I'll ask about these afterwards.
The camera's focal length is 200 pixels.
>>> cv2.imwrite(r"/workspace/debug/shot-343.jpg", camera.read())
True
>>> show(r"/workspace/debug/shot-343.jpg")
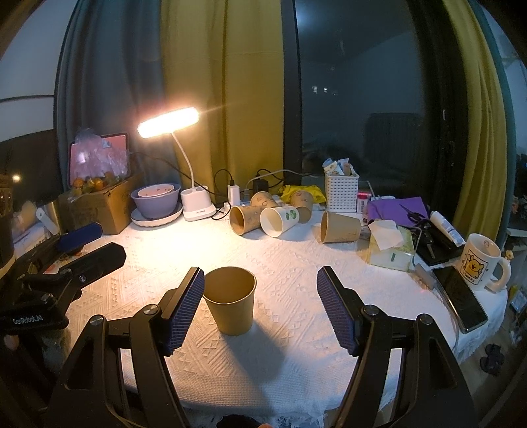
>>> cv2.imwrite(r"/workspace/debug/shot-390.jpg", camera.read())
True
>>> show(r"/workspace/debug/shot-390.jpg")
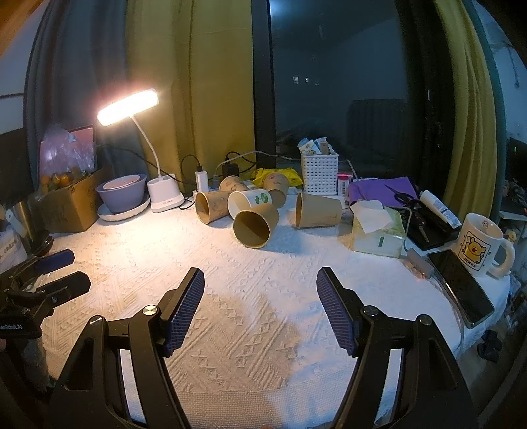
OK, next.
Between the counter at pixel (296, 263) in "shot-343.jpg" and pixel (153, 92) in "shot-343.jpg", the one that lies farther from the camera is pixel (153, 92) in "shot-343.jpg".
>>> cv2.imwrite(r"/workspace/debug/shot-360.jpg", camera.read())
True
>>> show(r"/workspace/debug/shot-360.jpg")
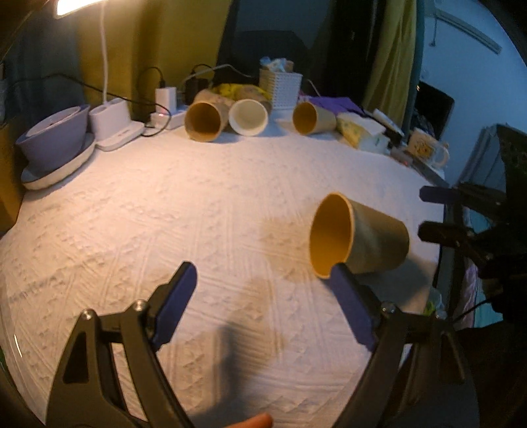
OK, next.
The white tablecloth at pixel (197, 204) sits 21.3cm from the camera.
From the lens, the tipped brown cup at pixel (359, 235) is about 12.4cm away.
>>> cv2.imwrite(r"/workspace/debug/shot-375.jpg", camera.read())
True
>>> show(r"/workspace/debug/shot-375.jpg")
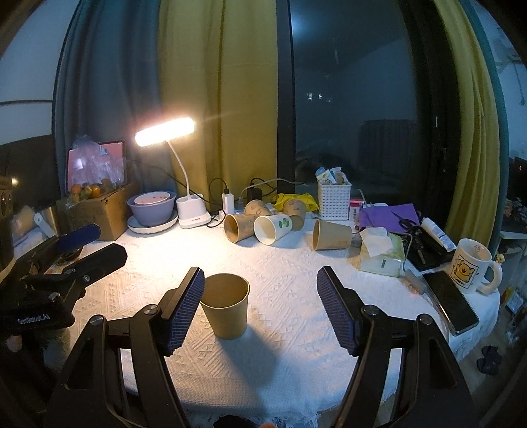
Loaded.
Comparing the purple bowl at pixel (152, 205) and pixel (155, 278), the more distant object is the purple bowl at pixel (152, 205).
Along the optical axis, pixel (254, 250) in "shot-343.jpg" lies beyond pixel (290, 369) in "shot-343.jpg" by 24.8cm.
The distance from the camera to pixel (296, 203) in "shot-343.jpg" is 55.3cm.
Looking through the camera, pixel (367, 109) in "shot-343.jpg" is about 64.6cm away.
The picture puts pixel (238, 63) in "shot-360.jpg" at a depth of 49.7cm.
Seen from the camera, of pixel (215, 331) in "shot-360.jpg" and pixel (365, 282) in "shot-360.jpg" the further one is pixel (365, 282) in "shot-360.jpg".
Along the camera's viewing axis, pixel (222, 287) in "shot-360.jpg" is 14.9cm out.
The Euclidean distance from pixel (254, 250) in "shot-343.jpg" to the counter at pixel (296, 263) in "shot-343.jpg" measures 9.9cm.
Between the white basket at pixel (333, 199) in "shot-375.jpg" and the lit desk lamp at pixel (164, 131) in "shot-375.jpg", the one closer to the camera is the lit desk lamp.
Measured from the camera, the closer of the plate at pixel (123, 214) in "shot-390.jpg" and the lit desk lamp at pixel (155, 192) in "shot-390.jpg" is the plate.
